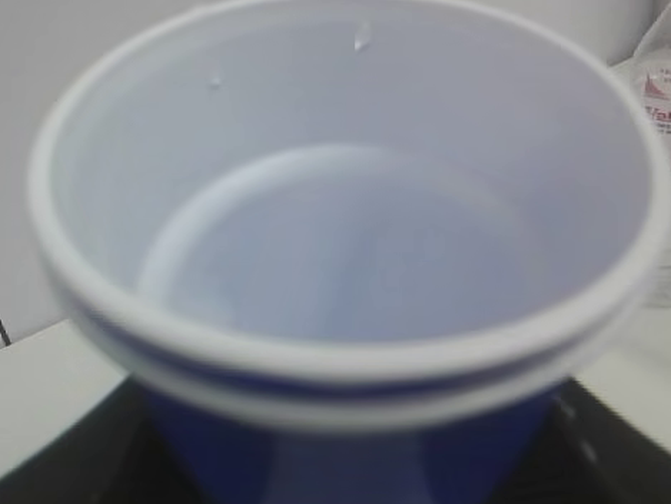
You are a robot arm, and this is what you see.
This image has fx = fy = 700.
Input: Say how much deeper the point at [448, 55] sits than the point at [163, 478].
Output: By about 1.0 inches.
